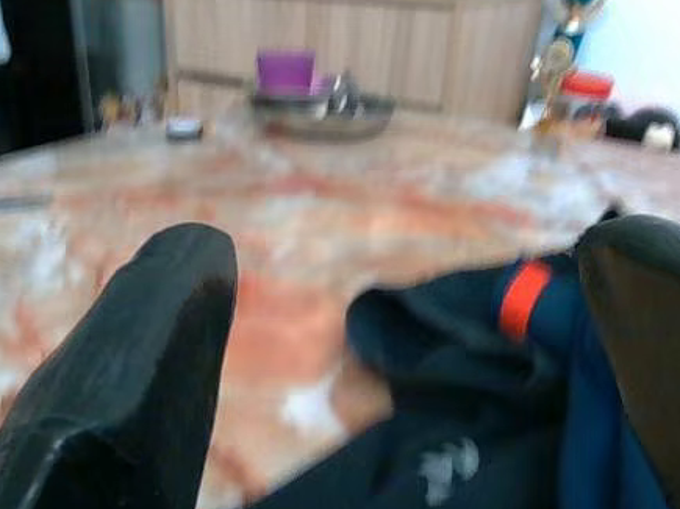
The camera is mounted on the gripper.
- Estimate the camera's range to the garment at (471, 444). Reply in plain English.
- About 23.5 centimeters from the camera.
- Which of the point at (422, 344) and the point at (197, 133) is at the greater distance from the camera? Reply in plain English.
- Looks like the point at (197, 133).
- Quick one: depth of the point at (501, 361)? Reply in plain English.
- It's 26.3 centimeters away.
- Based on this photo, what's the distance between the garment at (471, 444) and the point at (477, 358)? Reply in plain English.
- Straight line: 4.2 centimeters.
